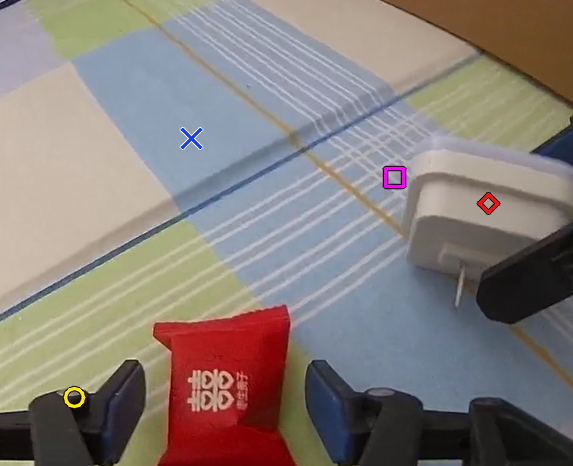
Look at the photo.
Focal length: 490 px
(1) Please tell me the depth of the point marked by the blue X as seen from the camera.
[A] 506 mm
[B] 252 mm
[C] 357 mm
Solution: B
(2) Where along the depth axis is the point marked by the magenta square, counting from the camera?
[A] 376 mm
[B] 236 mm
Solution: B
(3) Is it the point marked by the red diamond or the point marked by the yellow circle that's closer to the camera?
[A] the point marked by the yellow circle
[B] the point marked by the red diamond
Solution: A
